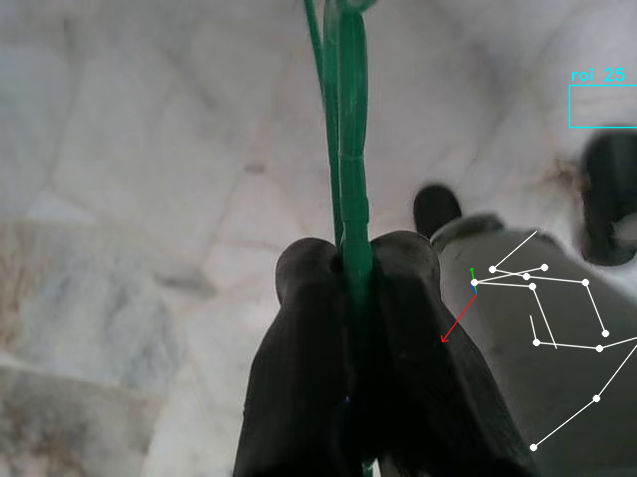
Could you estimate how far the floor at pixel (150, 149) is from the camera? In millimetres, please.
629 millimetres.
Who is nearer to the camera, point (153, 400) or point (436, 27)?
Point (436, 27).
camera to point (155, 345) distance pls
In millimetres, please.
698 millimetres.
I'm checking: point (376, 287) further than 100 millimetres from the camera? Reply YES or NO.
NO.
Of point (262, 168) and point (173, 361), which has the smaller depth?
Point (262, 168).
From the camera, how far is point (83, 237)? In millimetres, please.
681 millimetres.
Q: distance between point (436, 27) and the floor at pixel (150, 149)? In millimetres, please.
460 millimetres.
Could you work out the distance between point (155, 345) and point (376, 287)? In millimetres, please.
717 millimetres.
